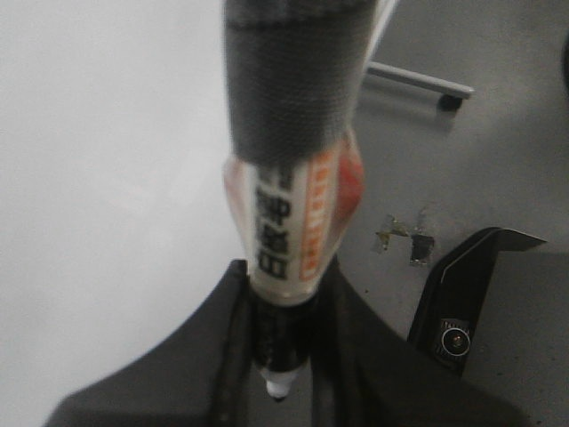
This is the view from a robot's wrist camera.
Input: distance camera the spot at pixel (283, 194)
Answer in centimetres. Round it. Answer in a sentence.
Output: The spot at pixel (283, 194) sits 9 centimetres from the camera.
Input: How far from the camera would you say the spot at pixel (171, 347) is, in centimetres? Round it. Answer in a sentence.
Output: The camera sees the spot at pixel (171, 347) at a depth of 7 centimetres.
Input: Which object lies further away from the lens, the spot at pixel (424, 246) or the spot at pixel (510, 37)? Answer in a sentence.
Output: Checking the spot at pixel (424, 246) against the spot at pixel (510, 37), the farther from the camera turns out to be the spot at pixel (510, 37).
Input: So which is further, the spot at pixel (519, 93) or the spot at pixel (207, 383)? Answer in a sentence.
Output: Comparing the spot at pixel (207, 383) and the spot at pixel (519, 93), the more distant object is the spot at pixel (519, 93).
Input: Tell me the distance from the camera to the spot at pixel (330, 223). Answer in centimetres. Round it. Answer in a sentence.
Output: The estimated depth of the spot at pixel (330, 223) from the camera is 10 centimetres.
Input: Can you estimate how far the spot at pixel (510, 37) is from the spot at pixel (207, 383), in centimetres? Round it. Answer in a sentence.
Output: The Euclidean distance from the spot at pixel (207, 383) to the spot at pixel (510, 37) measures 137 centimetres.
